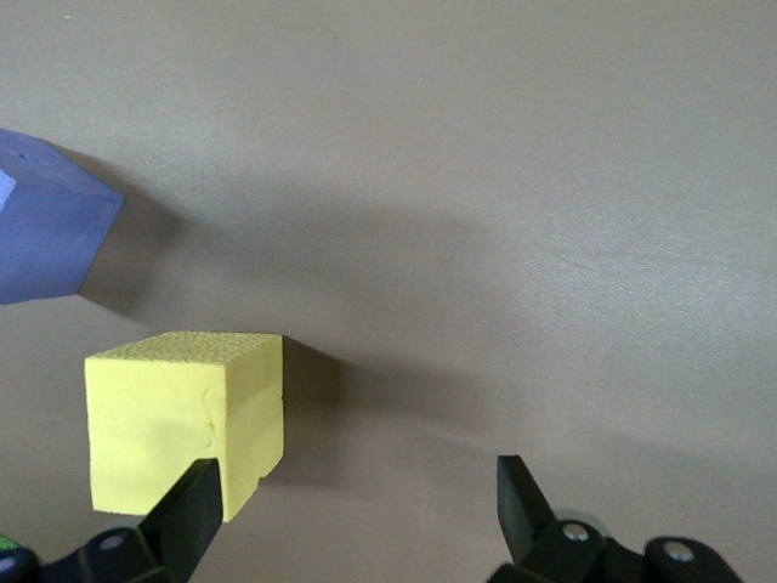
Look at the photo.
Question: Does the ray from the fingers go within 1.4in of the block at (174, 397)?
Options: No | Yes
Answer: No

Question: Teleop check — nudging the hand 1in forward, would it still be short of the block at (174, 397)?
Options: Yes | No
Answer: No

